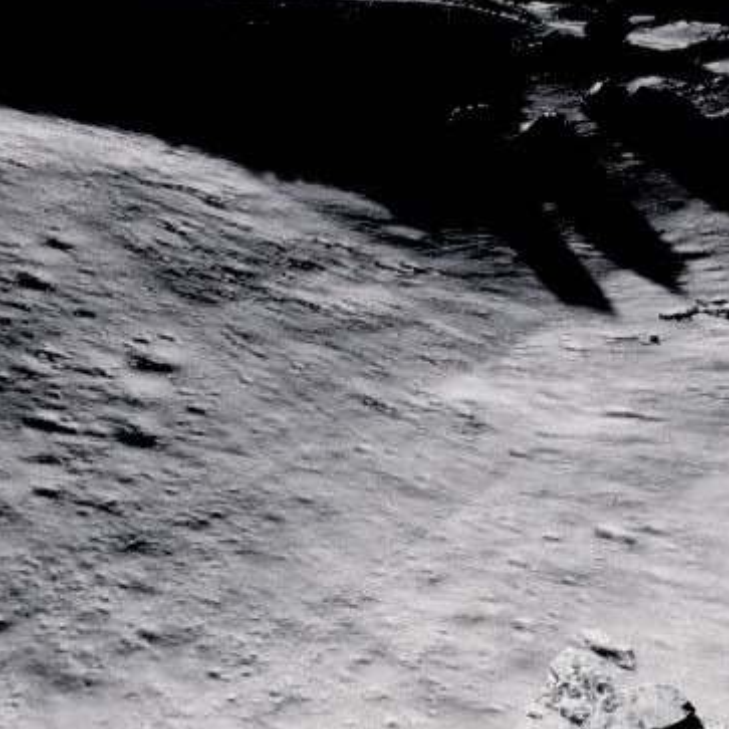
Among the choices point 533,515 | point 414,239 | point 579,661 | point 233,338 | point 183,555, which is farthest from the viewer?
point 414,239

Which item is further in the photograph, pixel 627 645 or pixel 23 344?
pixel 23 344

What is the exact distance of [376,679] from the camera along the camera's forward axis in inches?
413

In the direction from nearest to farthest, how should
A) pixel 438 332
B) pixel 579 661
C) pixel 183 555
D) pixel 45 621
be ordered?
pixel 45 621 < pixel 579 661 < pixel 183 555 < pixel 438 332

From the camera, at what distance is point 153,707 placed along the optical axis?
9.42 metres

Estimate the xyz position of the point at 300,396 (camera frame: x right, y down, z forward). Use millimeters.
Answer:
(-1850, 860, 17735)

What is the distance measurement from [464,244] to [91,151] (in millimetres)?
19572

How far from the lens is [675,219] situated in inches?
1214

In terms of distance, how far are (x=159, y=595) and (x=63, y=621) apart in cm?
164

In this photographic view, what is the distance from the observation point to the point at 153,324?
61.7 ft

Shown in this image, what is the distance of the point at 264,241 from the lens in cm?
2618

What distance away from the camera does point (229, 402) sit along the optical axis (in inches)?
655

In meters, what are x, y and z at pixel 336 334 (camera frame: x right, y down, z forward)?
(-1.02, -1.02, 21.16)

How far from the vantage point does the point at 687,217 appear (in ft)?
101

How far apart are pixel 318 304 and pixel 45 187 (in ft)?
43.2

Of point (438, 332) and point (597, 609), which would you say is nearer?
point (597, 609)

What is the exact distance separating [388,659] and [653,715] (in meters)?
3.79

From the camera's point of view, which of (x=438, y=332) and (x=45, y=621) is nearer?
(x=45, y=621)

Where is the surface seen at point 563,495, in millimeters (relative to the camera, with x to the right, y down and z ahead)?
(4441, 2958, 15868)

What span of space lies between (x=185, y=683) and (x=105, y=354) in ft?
32.3

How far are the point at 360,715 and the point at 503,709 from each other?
2.15 metres

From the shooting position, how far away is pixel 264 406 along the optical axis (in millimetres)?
16886

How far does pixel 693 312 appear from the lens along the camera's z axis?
2444cm
